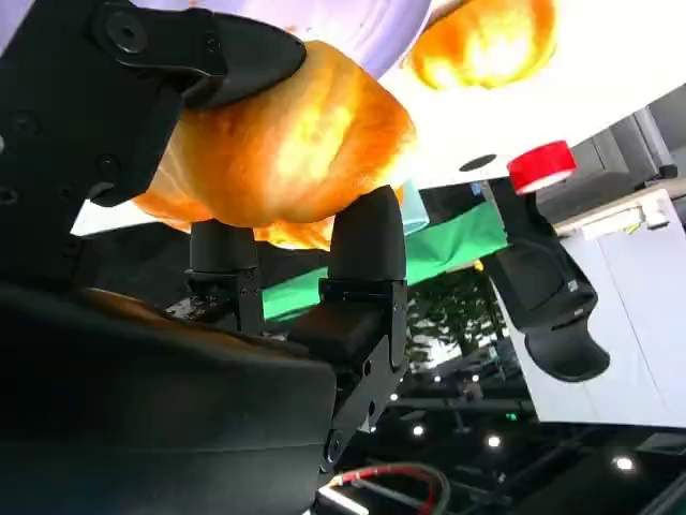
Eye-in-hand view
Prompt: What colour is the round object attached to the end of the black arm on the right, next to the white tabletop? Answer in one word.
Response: Red

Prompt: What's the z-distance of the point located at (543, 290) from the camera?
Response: 129 cm

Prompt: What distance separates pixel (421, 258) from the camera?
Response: 99 cm

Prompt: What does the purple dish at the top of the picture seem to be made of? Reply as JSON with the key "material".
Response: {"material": "plastic"}

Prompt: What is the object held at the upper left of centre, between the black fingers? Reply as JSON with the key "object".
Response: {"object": "bread roll"}

